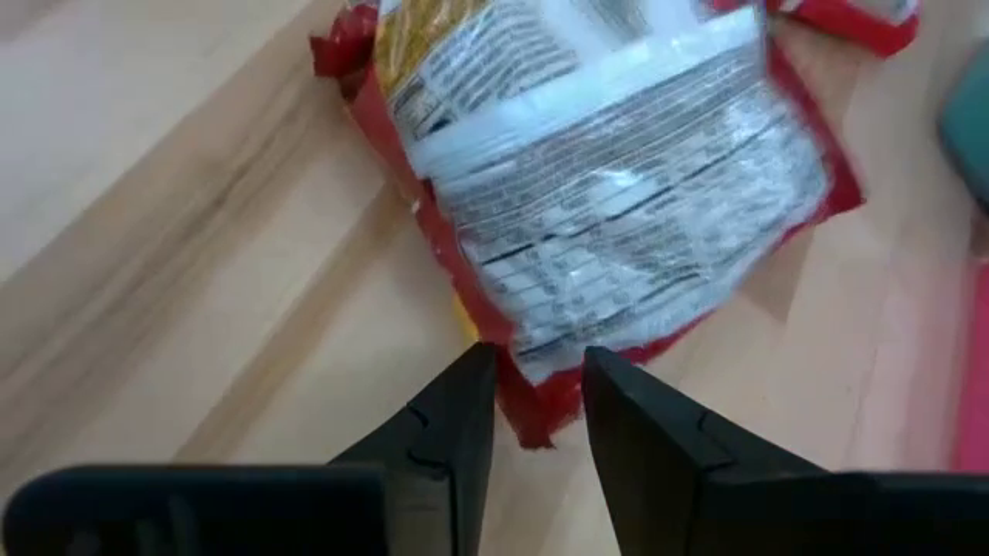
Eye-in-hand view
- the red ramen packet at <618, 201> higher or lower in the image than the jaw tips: higher
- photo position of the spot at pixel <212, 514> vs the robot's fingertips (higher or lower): lower
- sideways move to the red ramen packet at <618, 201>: 0.016 metres to the right
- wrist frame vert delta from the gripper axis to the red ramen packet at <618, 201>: 0.034 metres up
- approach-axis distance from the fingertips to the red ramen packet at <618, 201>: 0.009 metres
